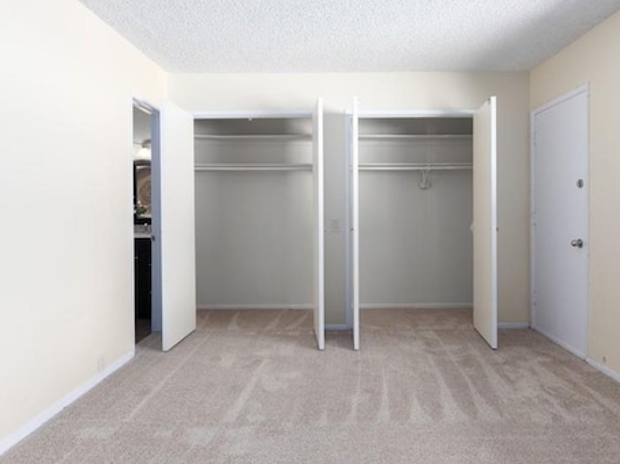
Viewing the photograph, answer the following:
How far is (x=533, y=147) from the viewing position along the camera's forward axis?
3686 millimetres

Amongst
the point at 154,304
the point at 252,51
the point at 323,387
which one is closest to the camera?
the point at 323,387

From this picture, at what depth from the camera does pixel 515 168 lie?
3.78 meters

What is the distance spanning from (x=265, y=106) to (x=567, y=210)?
286 cm

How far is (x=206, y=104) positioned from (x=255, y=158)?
1.04 metres

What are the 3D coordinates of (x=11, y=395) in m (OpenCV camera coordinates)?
(-1.47, 0.80, 2.14)

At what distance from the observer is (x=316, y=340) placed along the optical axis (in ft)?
12.0

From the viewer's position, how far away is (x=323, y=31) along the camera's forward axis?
2904mm

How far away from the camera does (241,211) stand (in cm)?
495

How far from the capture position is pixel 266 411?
239 centimetres

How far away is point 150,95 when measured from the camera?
358cm

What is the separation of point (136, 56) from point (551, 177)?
3.68 m

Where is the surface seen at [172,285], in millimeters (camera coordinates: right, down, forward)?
(-1160, 444, 3541)

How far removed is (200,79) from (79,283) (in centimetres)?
228

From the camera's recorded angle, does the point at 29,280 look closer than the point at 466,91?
Yes

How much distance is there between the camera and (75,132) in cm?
257

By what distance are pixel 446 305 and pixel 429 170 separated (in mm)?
1635

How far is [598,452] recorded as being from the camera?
6.17ft

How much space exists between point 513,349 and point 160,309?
324 cm

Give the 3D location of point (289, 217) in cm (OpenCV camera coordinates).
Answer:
(-23, -19, 489)

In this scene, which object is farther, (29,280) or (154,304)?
(154,304)

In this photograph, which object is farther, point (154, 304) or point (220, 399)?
point (154, 304)

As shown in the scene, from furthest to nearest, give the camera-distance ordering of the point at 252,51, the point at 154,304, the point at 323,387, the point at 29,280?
the point at 154,304 → the point at 252,51 → the point at 323,387 → the point at 29,280
